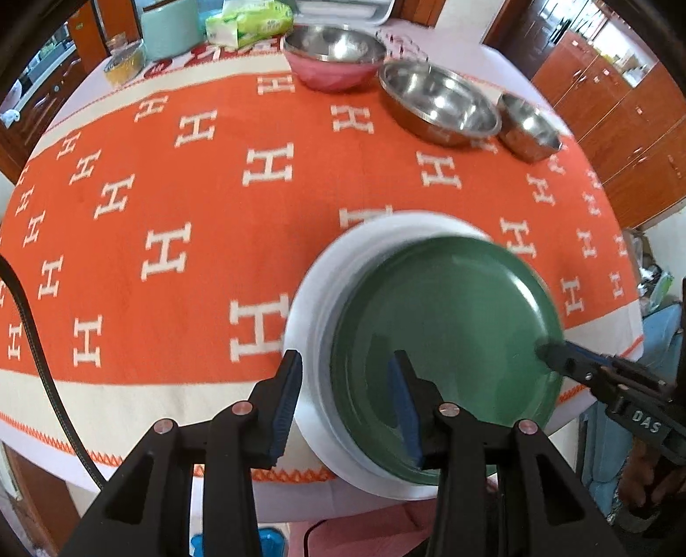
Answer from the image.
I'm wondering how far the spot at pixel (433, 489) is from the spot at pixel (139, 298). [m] About 0.269 m.
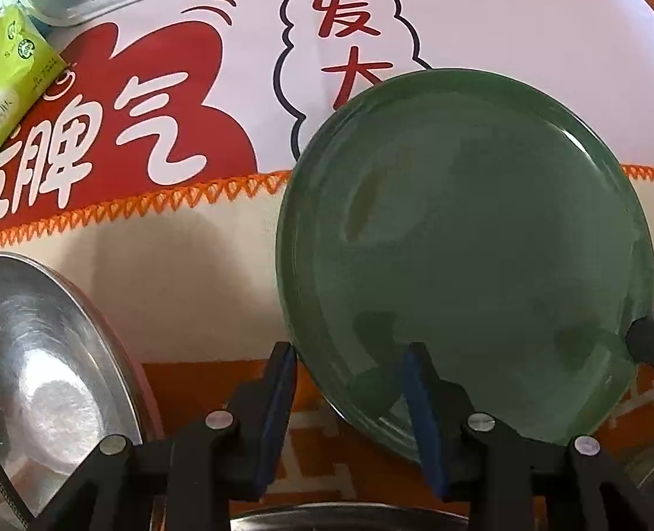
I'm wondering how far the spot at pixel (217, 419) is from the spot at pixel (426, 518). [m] About 0.062 m.
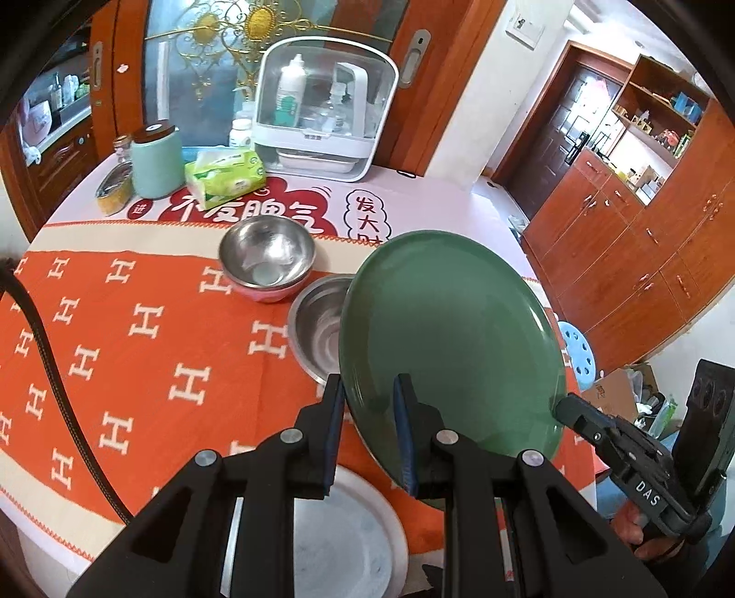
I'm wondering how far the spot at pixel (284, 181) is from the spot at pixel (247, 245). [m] About 0.251 m.
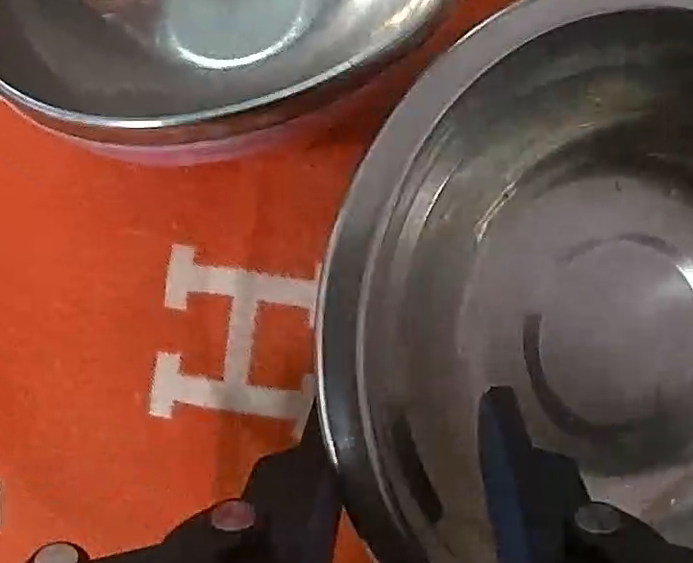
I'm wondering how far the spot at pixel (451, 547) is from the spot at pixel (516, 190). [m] About 0.084 m.
